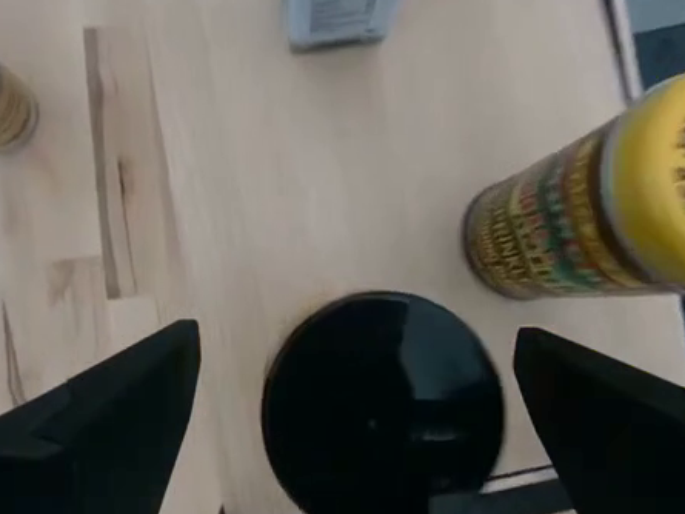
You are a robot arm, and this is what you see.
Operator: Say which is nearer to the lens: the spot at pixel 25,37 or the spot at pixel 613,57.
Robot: The spot at pixel 613,57 is nearer the lens.
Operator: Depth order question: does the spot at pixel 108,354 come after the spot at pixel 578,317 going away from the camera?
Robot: yes
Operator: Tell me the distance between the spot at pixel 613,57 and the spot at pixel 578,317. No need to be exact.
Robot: That's roughly 11cm.
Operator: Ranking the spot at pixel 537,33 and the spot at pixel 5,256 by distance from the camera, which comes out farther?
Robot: The more distant is the spot at pixel 5,256.
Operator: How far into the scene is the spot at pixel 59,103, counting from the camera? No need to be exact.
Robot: 34cm or so.
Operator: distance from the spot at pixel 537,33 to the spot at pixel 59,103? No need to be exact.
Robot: Around 31cm, point to point.
